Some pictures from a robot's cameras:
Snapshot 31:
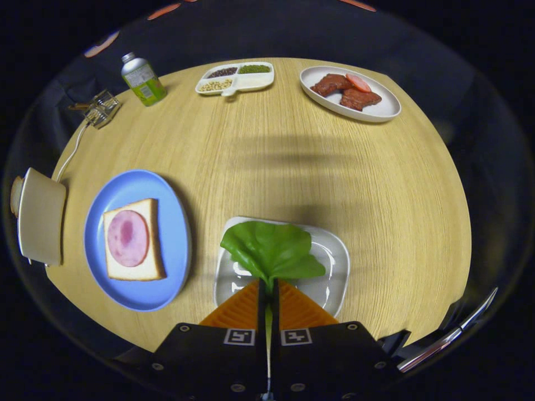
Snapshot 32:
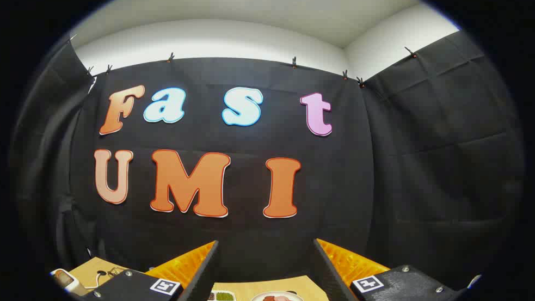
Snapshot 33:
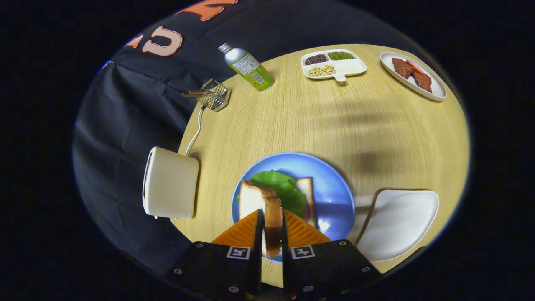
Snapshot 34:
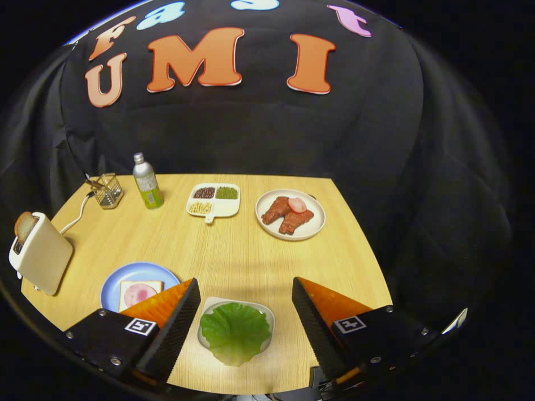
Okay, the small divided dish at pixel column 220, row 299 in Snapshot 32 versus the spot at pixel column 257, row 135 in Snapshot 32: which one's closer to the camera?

The small divided dish at pixel column 220, row 299 in Snapshot 32

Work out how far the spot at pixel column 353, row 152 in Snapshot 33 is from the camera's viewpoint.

0.179 m

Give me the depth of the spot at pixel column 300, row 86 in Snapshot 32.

0.953 m

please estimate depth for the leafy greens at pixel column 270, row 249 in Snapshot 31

0.152 m

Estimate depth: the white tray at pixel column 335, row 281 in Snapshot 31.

0.170 m

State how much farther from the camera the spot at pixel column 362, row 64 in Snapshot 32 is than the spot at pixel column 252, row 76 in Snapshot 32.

0.316 m

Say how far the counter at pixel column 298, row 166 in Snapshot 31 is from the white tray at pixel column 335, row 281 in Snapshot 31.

0.159 m

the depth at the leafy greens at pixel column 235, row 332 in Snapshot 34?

0.234 m

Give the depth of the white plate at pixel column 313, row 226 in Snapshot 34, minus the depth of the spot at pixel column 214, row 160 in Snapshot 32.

-0.260 m

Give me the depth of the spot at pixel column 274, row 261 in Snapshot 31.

0.146 m

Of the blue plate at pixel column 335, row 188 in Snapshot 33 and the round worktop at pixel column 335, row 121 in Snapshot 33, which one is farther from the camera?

The round worktop

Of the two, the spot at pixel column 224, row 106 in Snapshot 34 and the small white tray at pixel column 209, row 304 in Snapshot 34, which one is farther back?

The spot at pixel column 224, row 106 in Snapshot 34

